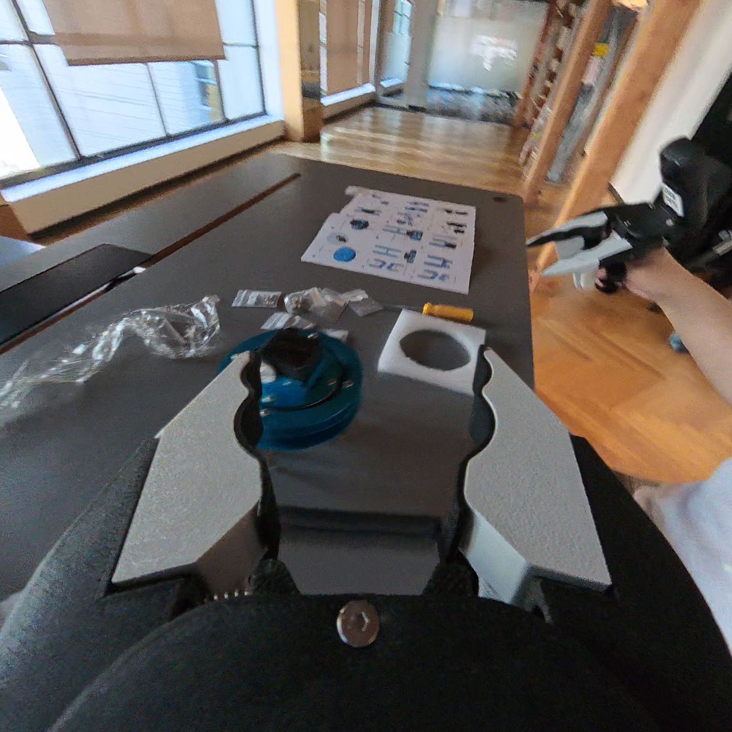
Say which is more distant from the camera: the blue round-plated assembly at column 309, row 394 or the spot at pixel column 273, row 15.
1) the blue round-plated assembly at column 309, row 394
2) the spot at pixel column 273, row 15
2
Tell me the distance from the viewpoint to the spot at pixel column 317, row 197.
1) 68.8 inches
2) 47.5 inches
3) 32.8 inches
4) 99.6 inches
3
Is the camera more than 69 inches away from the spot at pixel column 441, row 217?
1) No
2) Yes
1
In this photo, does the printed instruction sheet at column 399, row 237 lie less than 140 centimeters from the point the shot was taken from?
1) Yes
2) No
1
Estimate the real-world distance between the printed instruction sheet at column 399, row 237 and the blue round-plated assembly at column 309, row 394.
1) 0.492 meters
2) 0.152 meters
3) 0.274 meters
1
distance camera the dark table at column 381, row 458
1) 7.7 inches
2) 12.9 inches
2
